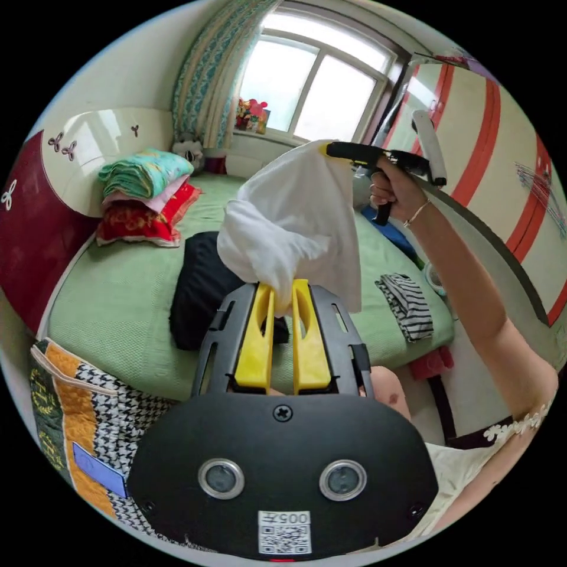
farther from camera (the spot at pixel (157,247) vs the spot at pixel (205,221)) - the spot at pixel (205,221)
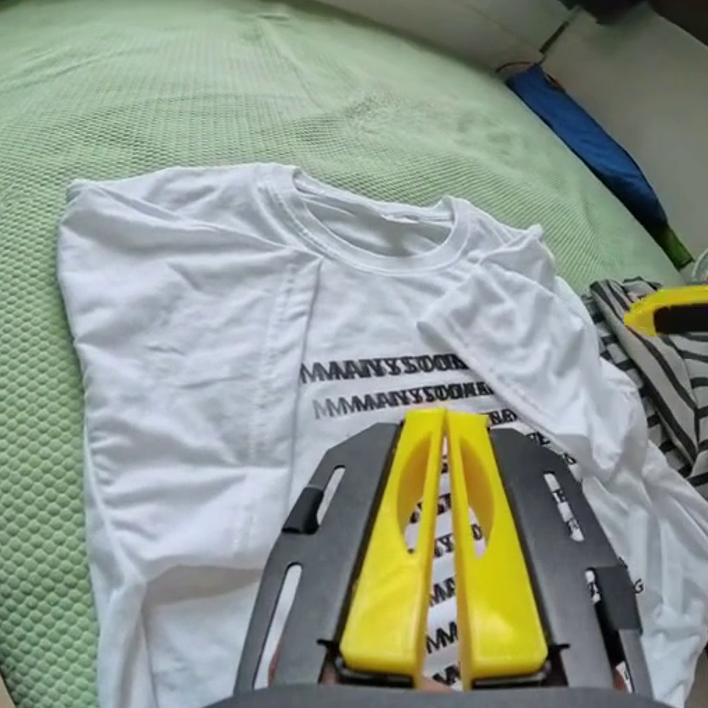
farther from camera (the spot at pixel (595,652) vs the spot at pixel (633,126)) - the spot at pixel (633,126)
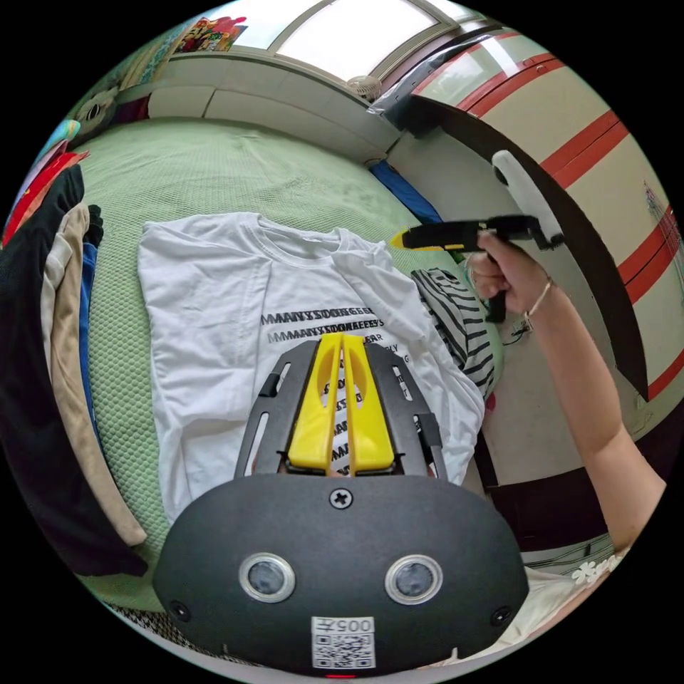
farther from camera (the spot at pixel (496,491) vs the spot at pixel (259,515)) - the spot at pixel (496,491)
